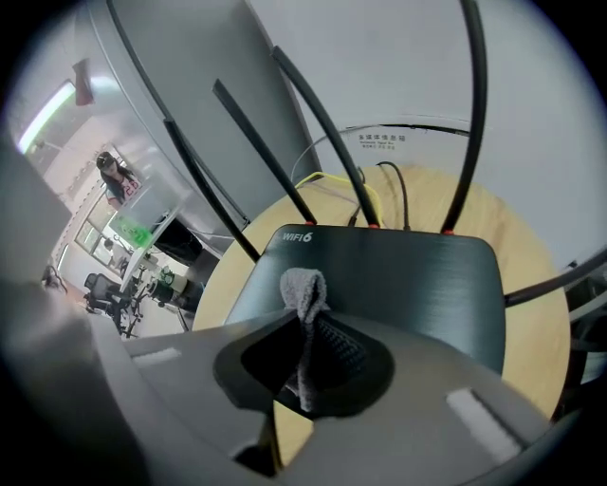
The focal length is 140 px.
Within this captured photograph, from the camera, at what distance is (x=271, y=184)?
1.427 feet

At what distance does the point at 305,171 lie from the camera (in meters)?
0.60

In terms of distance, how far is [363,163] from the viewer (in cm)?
32.7

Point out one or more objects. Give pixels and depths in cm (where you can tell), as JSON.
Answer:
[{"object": "yellow cable", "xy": [327, 179]}, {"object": "bench", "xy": [531, 276]}, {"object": "grey cloth", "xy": [305, 294], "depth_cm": 10.0}, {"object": "router", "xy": [407, 284], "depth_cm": 9.5}]

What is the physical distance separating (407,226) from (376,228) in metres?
0.06

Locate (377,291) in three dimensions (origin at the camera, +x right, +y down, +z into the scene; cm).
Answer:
(5.7, 4.1, 10.1)

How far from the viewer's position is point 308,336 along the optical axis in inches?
3.97

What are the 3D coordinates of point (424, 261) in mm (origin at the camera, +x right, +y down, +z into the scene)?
(99, 18, 98)

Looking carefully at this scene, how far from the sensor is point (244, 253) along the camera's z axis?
25.7 centimetres

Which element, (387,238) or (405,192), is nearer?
(387,238)

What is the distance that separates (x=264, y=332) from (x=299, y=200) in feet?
0.46

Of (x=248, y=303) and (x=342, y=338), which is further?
(x=248, y=303)

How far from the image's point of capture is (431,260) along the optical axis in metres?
0.10

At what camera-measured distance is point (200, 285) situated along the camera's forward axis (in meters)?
0.58

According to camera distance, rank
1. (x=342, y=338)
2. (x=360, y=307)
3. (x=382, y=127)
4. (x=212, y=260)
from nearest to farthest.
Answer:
(x=342, y=338), (x=360, y=307), (x=382, y=127), (x=212, y=260)

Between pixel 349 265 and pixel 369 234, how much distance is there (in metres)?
0.04

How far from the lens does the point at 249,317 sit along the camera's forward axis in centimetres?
12.5

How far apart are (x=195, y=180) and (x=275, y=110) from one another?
482 mm
